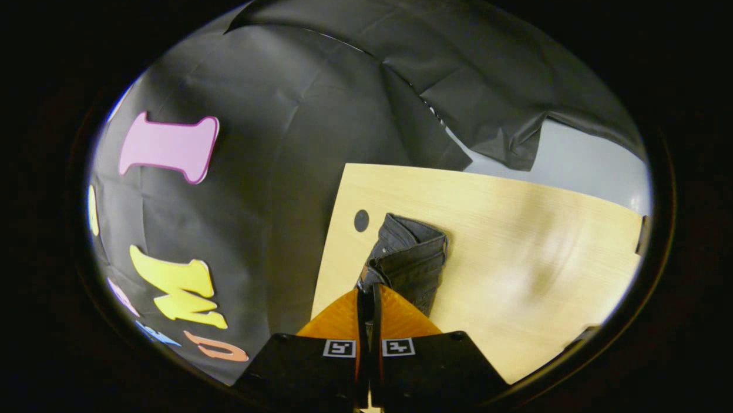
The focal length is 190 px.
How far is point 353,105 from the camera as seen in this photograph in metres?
0.444

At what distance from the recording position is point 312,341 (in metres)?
0.061

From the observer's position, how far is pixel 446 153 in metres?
0.815

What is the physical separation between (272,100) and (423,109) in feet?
1.749

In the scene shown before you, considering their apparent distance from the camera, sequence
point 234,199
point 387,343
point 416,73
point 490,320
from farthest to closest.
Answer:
point 416,73
point 234,199
point 490,320
point 387,343

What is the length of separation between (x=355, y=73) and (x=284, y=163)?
1.127ft

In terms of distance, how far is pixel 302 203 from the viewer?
440 mm

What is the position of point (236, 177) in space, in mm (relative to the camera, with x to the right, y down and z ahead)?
(-277, -70, 328)

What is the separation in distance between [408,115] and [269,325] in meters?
0.884

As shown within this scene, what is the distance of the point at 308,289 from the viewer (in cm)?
46.9

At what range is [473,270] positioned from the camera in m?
0.205

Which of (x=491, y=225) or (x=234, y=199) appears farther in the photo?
(x=234, y=199)

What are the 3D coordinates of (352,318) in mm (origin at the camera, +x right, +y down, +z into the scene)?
(-8, 73, 91)

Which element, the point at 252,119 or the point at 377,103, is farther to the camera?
the point at 377,103

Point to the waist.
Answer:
(410, 258)

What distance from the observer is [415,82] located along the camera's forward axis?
0.496 metres

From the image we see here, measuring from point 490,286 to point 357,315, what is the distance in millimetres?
193

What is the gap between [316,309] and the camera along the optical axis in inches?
18.75
